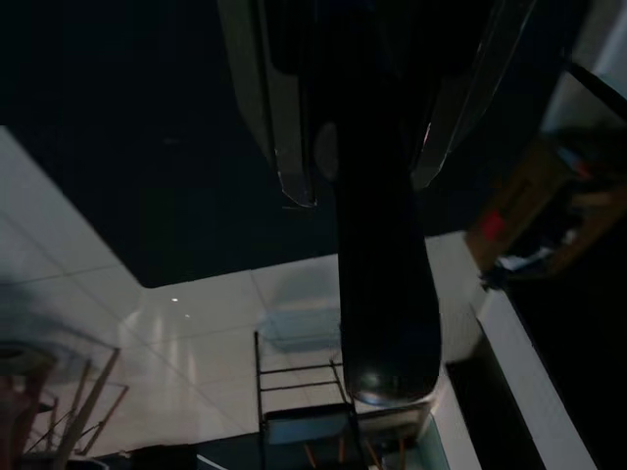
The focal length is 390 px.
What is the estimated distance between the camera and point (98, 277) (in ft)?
3.628

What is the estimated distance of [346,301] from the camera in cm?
6.7

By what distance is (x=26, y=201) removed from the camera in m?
0.880

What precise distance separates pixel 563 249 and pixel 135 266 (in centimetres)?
124.1

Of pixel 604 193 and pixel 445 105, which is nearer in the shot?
pixel 445 105

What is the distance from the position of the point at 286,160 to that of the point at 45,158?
92.1 centimetres

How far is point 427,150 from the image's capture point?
0.085 m

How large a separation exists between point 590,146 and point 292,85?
1.151 metres

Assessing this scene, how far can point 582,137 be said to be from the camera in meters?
0.989

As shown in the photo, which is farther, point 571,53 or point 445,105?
point 571,53

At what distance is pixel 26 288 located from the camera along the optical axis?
3.598ft

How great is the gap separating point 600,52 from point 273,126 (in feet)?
3.269

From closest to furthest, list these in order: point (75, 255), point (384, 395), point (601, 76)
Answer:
point (384, 395)
point (601, 76)
point (75, 255)

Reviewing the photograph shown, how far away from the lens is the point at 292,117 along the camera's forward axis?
0.229 feet

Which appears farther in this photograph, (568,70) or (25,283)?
(25,283)

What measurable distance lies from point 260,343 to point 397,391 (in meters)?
1.577

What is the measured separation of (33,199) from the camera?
2.879 feet

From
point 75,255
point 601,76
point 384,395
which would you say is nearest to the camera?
point 384,395

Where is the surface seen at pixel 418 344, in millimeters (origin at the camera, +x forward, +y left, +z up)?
(63, -16, -16)

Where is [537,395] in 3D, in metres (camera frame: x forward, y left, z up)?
(1.224, -0.690, -0.480)

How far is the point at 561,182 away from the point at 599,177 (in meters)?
0.099

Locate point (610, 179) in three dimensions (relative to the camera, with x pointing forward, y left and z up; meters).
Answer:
(0.976, -0.732, 0.154)

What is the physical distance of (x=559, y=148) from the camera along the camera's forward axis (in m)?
0.940
